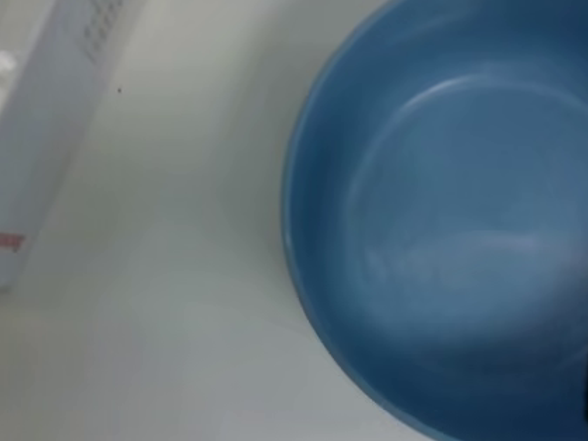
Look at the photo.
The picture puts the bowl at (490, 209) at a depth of 25 centimetres.
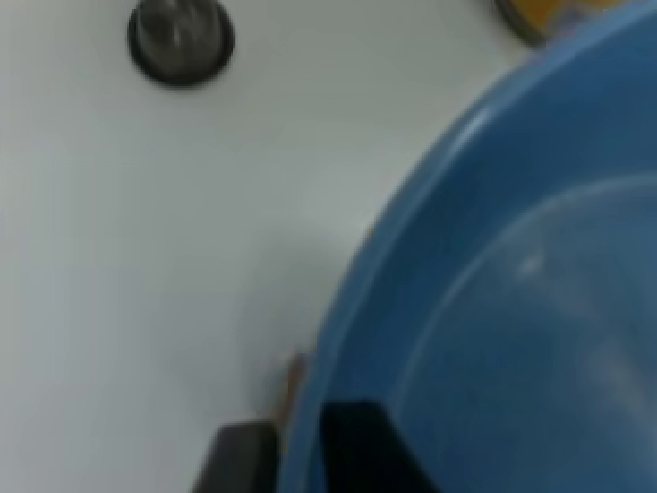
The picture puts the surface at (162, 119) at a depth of 37 centimetres.
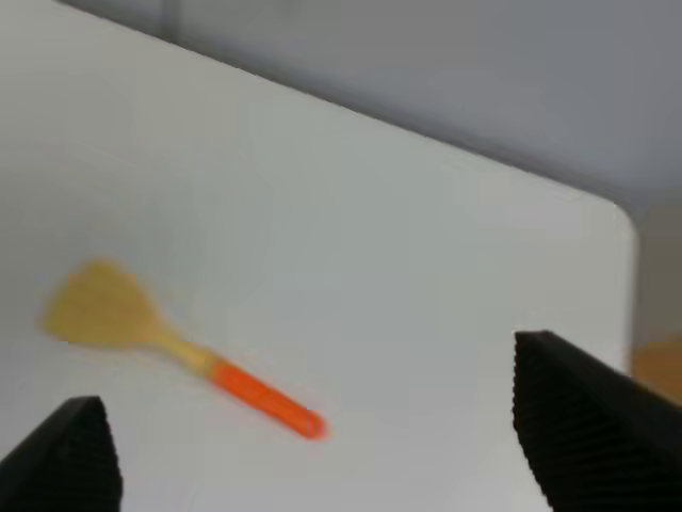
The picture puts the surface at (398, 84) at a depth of 46 centimetres.
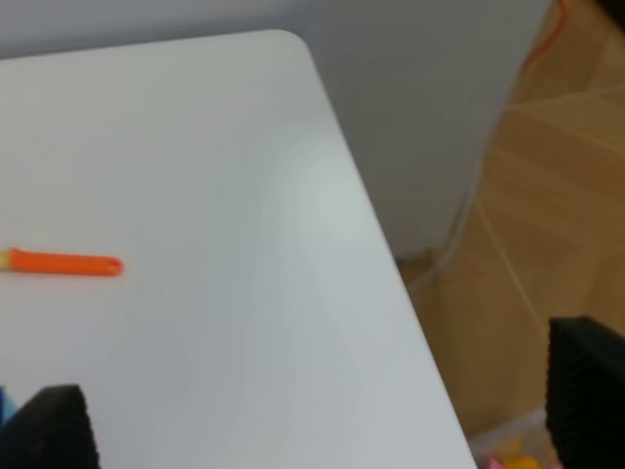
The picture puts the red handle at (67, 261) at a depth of 56 centimetres.
